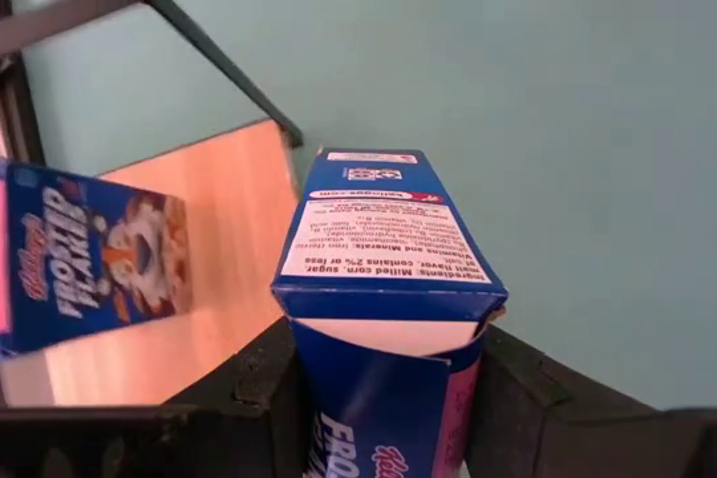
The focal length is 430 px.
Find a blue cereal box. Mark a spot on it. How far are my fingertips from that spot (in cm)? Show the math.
Where the fingertips would meet: at (378, 318), depth ≈ 11.0 cm
Blue cereal box: at (389, 290), depth ≈ 7.1 cm
Ahead = object depth - fingertip depth = 7.1 - 11.0 = -3.9 cm
Right of the fingertips ≈ -0.2 cm
Down from the fingertips ≈ -1.1 cm
Distance = √(ahead² + right² + down²) = √((-3.9)² + (-0.2)² + (-1.1)²) = 4.1 cm
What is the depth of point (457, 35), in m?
0.28
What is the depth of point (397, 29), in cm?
29.0
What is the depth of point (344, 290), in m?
0.07
